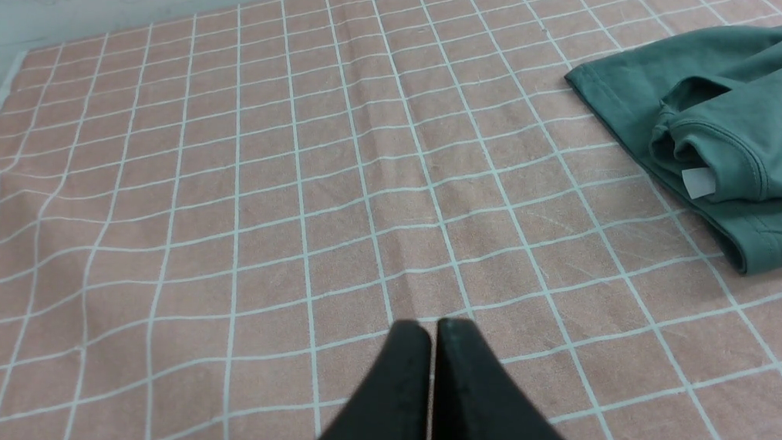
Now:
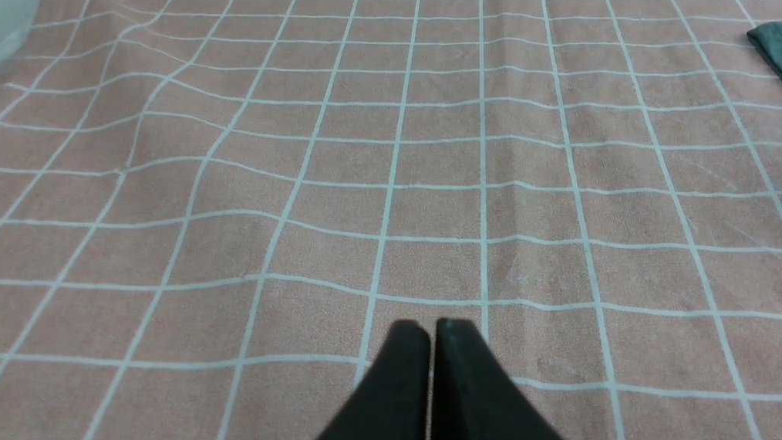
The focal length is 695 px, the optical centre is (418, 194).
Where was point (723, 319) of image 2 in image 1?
[576, 349]
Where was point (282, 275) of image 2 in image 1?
[241, 411]
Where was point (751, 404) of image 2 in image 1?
[604, 414]
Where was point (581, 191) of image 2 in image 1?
[459, 263]
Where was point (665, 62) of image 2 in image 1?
[504, 121]
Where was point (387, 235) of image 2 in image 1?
[316, 346]
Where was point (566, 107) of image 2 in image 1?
[434, 186]
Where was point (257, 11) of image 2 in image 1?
[153, 149]
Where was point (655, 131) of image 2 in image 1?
[505, 192]
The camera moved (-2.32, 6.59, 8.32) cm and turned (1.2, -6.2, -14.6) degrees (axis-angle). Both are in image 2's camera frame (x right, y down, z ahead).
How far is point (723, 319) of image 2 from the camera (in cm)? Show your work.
Same point in image 1: (576, 349)
Lens distortion: small
With the camera's turn undone = (576, 349) rotated by (-1.2, 6.2, 14.6) degrees = (609, 415)
Disparity in x = 609 − 723 = -114 px
Pixels from centre = 609 − 418 = 191 px
Depth = (focal length × move right − pixels from centre × move ahead) ÷ disparity = (695 × (-2.32) − 191 × 8.32) ÷ (-114) = (-1612.4 − 1589.12) ÷ (-114) = -3201.52 ÷ (-114) = 28.1 cm
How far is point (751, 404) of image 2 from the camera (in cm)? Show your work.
Same point in image 1: (604, 414)
Lens distortion: small
With the camera's turn undone = (604, 414) rotated by (-1.2, 6.2, 14.6) degrees = (621, 488)
Disparity in x = 621 − 751 = -130 px
Pixels from centre = 621 − 418 = 203 px
Depth = (focal length × move right − pixels from centre × move ahead) ÷ disparity = (695 × (-2.32) − 203 × 8.32) ÷ (-130) = (-1612.4 − 1688.96) ÷ (-130) = -3301.36 ÷ (-130) = 25.4 cm
